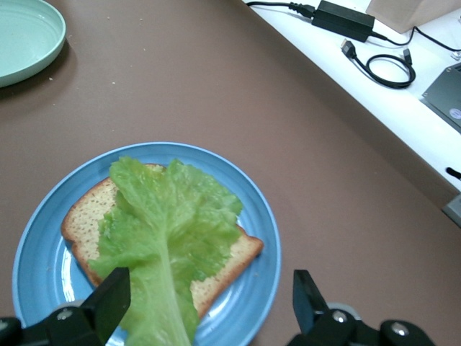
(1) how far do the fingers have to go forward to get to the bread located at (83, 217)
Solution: 0.062 m forward.
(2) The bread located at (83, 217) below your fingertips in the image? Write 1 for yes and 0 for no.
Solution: 0.
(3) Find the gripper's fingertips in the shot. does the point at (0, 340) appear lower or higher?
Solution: Lower.
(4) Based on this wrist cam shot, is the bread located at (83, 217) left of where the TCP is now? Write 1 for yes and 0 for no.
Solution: 1
